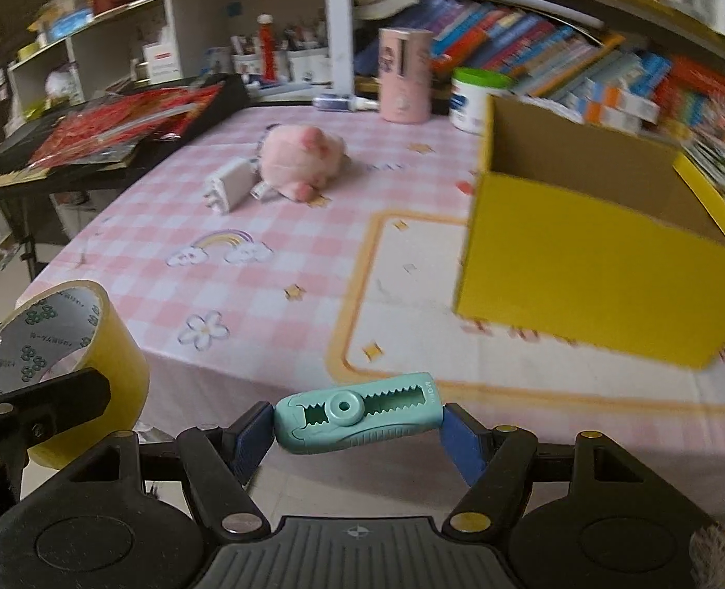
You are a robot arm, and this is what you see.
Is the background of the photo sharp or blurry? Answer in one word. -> Blurry
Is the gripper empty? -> No, the gripper is holding a mint-green plastic object.
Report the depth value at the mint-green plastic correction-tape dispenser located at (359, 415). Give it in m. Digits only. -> 0.126
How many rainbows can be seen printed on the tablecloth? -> There is one rainbow printed on the tablecloth.
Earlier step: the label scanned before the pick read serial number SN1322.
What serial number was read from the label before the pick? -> Serial number SN1322
